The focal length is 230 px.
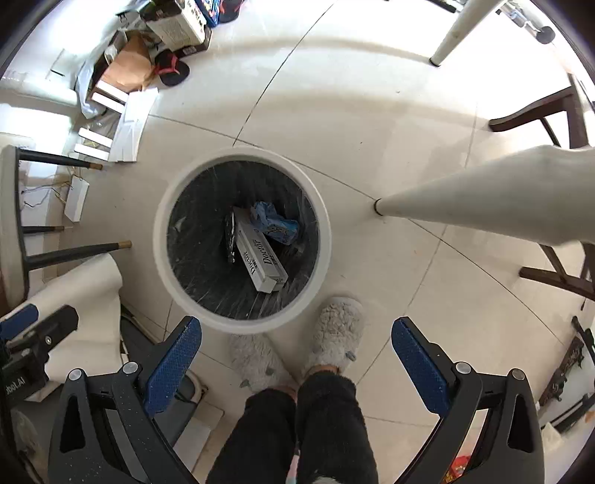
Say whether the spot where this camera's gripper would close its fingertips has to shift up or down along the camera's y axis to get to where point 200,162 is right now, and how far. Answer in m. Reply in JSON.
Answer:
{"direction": "up", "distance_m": 0.159}

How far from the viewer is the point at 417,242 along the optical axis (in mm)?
519

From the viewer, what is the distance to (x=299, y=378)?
578 mm

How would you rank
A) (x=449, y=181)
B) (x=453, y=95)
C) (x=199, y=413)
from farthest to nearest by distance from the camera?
1. (x=199, y=413)
2. (x=453, y=95)
3. (x=449, y=181)

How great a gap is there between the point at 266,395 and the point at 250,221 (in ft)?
1.234

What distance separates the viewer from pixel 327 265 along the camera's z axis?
278 millimetres

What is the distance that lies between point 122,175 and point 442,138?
0.943m

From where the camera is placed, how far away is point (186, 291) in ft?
1.010

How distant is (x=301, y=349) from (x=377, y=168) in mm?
496

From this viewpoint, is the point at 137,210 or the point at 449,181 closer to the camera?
the point at 449,181

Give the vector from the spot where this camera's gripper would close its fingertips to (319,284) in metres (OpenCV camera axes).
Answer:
(0.027, -0.002, 0.152)

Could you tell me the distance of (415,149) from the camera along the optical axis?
485 millimetres

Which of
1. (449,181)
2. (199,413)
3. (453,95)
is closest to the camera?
(449,181)

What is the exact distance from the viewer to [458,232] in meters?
0.506

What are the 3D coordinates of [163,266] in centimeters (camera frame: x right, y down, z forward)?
(-18.8, 1.5, 28.9)

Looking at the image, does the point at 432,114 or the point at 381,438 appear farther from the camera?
the point at 381,438

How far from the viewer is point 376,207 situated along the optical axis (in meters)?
0.513

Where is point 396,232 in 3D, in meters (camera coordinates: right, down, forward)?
(0.243, -0.057, 0.520)

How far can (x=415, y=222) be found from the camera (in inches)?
20.17

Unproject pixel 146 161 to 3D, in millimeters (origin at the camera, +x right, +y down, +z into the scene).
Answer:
(-438, -278, 531)

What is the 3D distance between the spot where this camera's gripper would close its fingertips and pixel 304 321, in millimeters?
452

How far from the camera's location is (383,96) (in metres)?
0.469

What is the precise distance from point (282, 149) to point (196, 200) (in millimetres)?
274

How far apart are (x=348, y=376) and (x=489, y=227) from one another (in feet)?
1.833

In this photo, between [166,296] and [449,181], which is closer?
[449,181]

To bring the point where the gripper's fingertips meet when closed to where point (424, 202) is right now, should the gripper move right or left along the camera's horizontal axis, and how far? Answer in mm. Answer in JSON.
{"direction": "right", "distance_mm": 171}

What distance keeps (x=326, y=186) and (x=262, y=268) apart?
0.903ft
